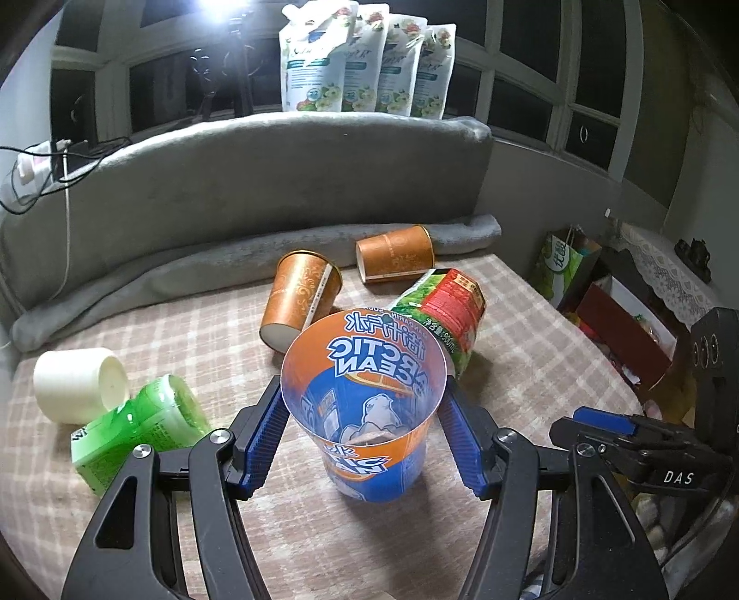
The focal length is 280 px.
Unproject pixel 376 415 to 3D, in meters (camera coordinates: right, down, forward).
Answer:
(0.007, 0.060, 0.148)

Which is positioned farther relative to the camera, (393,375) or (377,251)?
(377,251)

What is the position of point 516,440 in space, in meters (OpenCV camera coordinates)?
(0.046, 0.040, 0.070)

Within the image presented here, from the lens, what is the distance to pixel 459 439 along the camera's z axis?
0.085 m

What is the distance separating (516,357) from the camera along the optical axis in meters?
0.275

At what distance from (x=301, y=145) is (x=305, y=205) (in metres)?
0.081

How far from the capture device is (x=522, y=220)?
0.531 m

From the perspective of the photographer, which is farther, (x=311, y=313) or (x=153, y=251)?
(x=153, y=251)

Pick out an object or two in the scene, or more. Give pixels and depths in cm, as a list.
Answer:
- grey padded backrest [277, 176]: 31.0 cm
- orange-and-blue Arctic Ocean cup [370, 406]: 14.7 cm
- checked blanket [531, 333]: 30.7 cm

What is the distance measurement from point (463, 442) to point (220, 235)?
0.354 meters

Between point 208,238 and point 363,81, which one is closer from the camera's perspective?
point 208,238

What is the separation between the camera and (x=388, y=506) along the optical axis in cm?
16.4

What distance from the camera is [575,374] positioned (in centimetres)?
25.6

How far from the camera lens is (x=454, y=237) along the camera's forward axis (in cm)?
40.5

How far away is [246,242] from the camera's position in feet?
1.067

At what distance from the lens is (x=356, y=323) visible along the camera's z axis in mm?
132

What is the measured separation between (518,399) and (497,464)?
8.11 inches

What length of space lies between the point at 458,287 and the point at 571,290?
574mm
